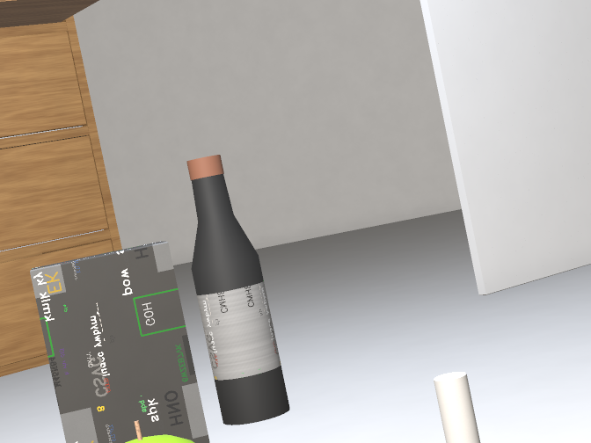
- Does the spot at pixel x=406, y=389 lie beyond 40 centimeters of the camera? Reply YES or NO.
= YES.
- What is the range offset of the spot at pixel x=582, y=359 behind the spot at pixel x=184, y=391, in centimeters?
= 21.4
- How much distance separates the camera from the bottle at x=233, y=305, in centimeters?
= 100.0
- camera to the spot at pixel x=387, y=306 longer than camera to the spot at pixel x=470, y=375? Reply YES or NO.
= YES.
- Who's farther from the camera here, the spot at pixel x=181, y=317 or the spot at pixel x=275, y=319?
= spot at pixel x=275, y=319
